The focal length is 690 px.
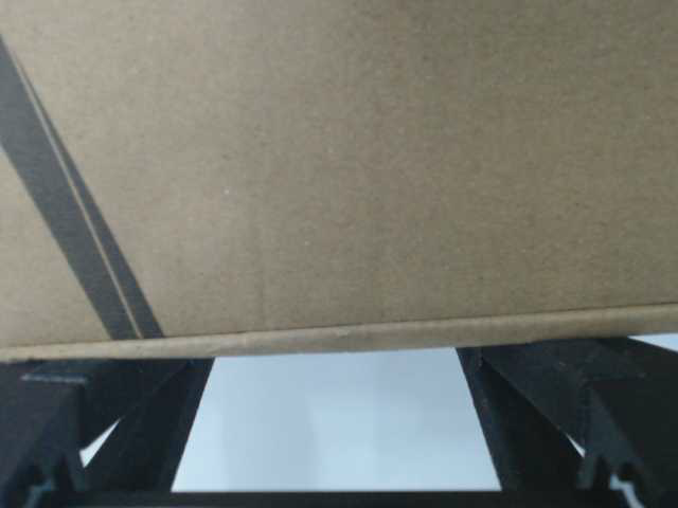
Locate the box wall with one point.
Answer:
(339, 159)

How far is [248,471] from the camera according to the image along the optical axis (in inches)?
10.84

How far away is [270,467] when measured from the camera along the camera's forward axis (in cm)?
27.5

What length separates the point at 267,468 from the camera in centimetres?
27.5

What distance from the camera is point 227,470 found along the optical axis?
27.6 centimetres
